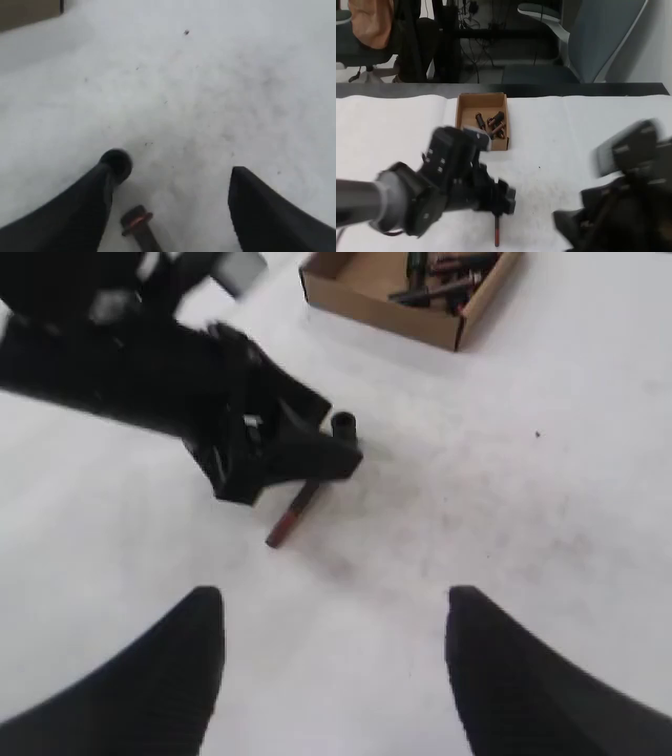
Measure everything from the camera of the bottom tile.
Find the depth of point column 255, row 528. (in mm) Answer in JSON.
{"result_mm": 356}
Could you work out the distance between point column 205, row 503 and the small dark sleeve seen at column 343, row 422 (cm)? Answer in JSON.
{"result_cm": 11}
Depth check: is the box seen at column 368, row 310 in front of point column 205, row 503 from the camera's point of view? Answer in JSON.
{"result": false}
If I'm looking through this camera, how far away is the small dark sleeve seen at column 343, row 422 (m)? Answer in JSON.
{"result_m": 0.37}
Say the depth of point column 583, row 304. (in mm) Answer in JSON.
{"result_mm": 432}
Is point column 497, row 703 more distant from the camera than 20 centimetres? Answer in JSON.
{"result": false}
